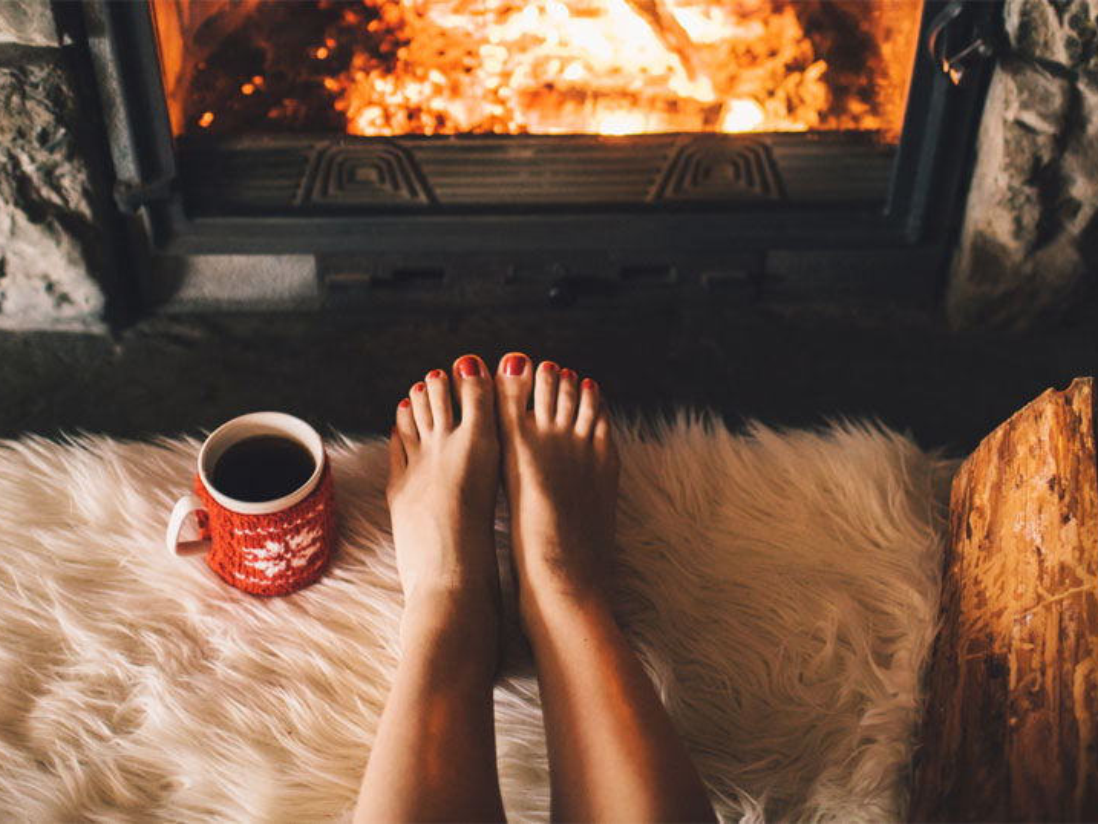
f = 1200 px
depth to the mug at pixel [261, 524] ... 764 millimetres.
